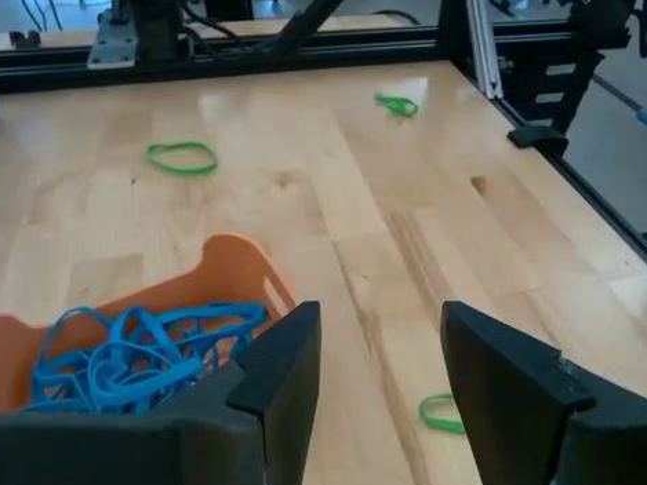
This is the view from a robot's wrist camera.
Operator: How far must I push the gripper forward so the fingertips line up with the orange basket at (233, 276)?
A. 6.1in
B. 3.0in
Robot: A
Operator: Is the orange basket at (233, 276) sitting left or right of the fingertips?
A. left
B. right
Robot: A
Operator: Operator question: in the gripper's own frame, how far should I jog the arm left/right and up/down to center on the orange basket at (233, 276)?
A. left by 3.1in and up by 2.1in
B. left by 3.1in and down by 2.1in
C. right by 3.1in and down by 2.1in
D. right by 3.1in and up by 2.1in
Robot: B
